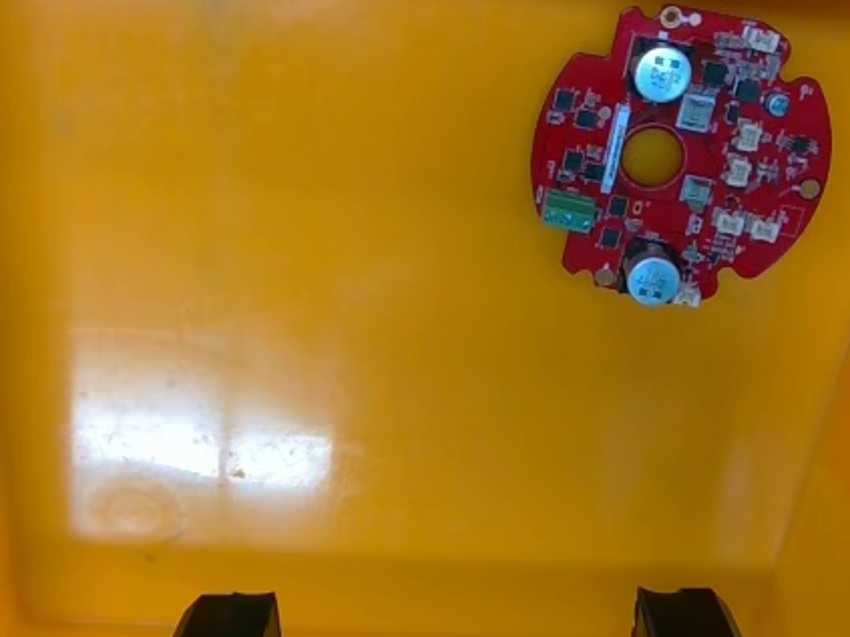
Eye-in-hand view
### If you pull the yellow bin at pixel (286, 3) toward the centre of the photo, on which side of it are you, left or right?
right

### In a horizontally flipped print of this photo, which half, left or right, should you tell a friend to check for the circuit board at pixel (752, 157)?
left

